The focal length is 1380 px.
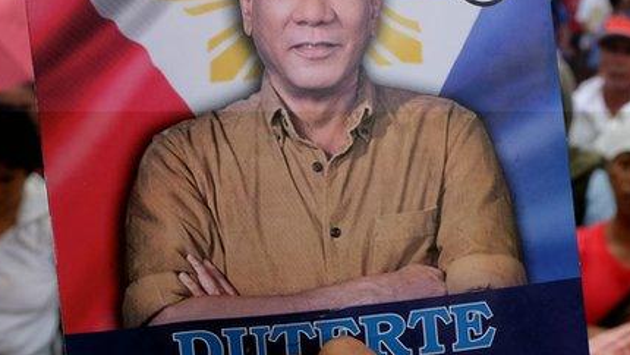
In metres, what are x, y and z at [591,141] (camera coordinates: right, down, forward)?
(1.21, -0.16, 6.13)

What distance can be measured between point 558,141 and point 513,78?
0.08 m

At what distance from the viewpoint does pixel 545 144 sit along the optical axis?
4.28 feet

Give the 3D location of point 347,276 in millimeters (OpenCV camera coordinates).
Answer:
(30, 90, 1257)

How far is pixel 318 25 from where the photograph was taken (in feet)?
4.15

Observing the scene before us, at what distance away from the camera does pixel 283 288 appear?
1249mm

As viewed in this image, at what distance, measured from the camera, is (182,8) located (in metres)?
1.25

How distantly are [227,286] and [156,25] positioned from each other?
0.24m

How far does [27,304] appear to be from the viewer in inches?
175

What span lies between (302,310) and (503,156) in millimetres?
238

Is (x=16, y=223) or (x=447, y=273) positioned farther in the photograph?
(x=16, y=223)

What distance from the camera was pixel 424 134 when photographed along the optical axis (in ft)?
4.20

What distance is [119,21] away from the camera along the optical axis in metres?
1.23

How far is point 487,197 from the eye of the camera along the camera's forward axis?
4.23ft

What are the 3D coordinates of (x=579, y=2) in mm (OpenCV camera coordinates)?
(3191, -2106, 16937)

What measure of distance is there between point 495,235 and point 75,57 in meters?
0.42

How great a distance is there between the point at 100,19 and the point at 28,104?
13.1 feet

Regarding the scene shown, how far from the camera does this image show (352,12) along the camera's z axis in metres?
1.27

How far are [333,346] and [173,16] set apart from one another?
1.08 ft
